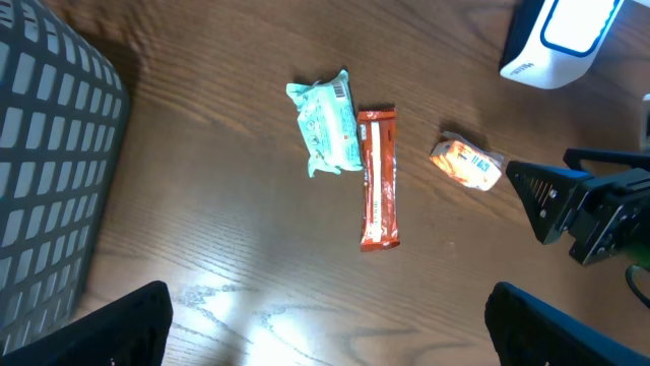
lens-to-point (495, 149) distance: 0.453m
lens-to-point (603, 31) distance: 0.379m
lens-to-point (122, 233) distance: 0.406m
